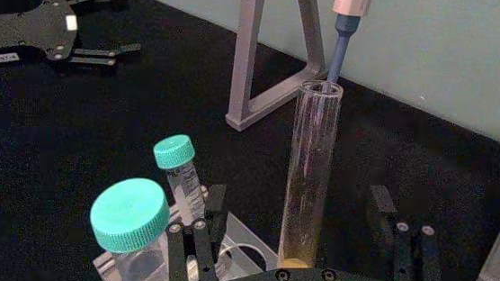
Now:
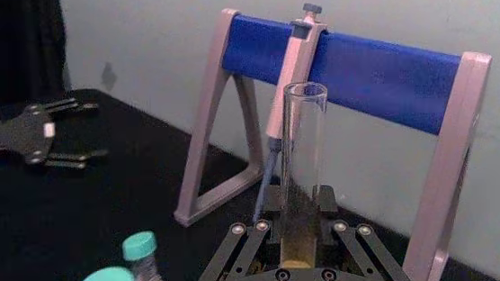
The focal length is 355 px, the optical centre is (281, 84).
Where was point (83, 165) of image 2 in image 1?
[113, 61]
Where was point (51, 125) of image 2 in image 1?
[74, 18]
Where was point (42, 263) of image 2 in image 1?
[90, 166]
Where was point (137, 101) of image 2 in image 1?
[180, 2]
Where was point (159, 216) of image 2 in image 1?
[209, 120]
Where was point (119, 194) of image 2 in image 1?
[165, 97]
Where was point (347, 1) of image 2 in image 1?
out of view
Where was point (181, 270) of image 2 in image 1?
[235, 177]
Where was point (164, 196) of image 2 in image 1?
[213, 99]
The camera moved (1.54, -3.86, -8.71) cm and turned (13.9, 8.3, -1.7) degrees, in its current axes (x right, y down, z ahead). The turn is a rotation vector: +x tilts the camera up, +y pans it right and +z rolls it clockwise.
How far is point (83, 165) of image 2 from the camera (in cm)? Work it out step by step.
Same point in image 1: (113, 61)
Lens distortion: small
With the camera's turn undone = (113, 61) rotated by (-13.9, -8.3, 1.7) degrees = (42, 143)
Shift in x = 42 - 83 = -41 px
Pixels from centre = 42 - 281 = -239 px
Depth = (focal length · move right - pixels from centre · move ahead) / shift = (355 · 1.54 - (-239) · (-8.71)) / (-41) = (546.7 - 2081.69) / (-41) = -1534.99 / (-41) = 37.4 cm
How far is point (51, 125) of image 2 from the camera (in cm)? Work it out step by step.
Same point in image 1: (74, 18)
Lens distortion: small
With the camera's turn undone = (74, 18) rotated by (-13.9, -8.3, 1.7) degrees = (4, 95)
Shift in x = 4 - 51 = -47 px
Pixels from centre = 4 - 281 = -277 px
Depth = (focal length · move right - pixels from centre · move ahead) / shift = (355 · 1.54 - (-277) · (-8.71)) / (-47) = (546.7 - 2412.67) / (-47) = -1865.97 / (-47) = 39.7 cm
